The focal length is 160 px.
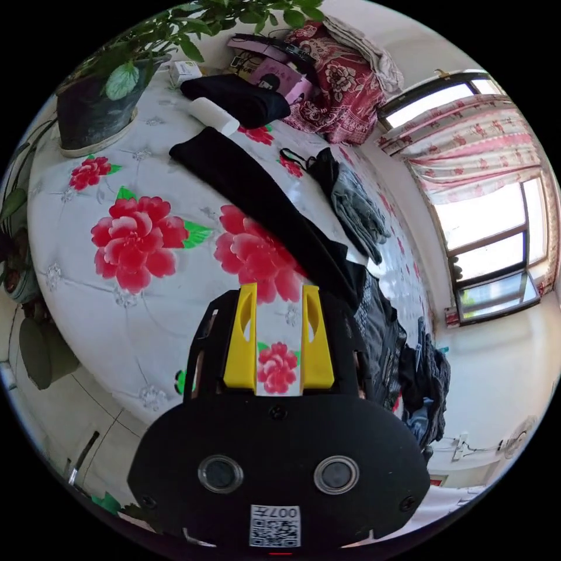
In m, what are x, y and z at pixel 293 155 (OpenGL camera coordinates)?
(0.034, 0.408, -0.423)

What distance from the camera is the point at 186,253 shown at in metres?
0.20

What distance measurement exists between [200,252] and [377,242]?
0.56m

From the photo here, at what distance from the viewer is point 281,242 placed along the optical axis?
1.006ft

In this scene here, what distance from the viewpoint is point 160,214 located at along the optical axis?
0.19m

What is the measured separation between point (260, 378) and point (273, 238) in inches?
9.42

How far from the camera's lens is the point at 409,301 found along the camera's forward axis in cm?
88.8

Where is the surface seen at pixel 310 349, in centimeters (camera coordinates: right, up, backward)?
(1.4, -3.0, -7.4)

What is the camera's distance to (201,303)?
0.20 meters

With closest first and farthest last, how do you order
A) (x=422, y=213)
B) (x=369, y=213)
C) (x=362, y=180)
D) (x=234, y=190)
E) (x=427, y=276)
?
1. (x=234, y=190)
2. (x=369, y=213)
3. (x=362, y=180)
4. (x=422, y=213)
5. (x=427, y=276)

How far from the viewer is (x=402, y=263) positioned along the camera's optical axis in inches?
37.99

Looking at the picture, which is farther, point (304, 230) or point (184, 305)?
point (304, 230)

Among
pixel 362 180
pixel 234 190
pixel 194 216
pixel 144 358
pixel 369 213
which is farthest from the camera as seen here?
pixel 362 180

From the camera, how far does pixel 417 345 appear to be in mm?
878

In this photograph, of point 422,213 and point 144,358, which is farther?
point 422,213

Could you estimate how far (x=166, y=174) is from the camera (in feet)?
0.65

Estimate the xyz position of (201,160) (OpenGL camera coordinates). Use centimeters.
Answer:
(-14.6, 22.6, -22.7)

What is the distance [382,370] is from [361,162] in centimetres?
155.9

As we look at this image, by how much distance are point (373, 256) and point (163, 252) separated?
0.60m

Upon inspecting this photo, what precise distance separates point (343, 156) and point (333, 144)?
0.339 ft

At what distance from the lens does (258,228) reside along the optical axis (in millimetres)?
282

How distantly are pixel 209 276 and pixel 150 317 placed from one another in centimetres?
9.6

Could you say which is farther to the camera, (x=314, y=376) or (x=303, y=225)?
(x=303, y=225)
